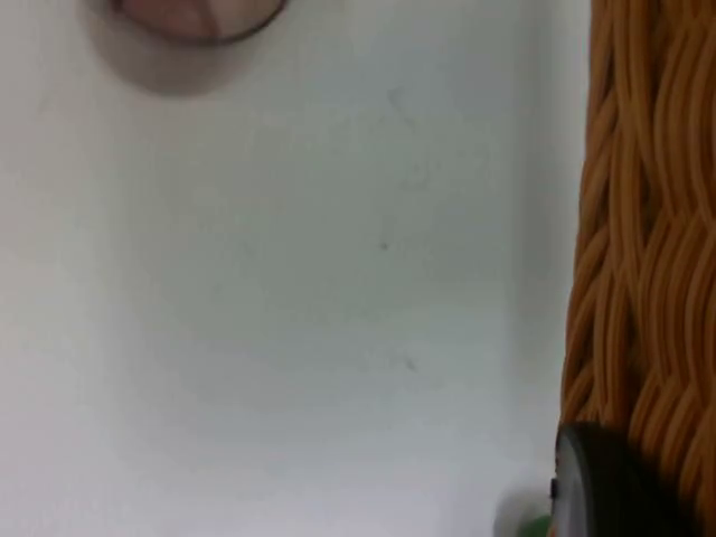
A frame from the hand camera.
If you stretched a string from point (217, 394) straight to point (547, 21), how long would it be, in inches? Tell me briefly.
That's roughly 9.7 inches.
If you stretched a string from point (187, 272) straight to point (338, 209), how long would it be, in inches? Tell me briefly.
That's roughly 2.9 inches.
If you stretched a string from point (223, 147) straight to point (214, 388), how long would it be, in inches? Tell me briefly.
That's roughly 4.1 inches.
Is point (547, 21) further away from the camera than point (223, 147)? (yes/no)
Yes.
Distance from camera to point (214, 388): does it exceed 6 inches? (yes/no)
Yes.
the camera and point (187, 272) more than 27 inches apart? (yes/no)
No.
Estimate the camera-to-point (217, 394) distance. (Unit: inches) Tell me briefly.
The depth is 11.8 inches.
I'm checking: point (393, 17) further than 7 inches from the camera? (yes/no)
Yes.
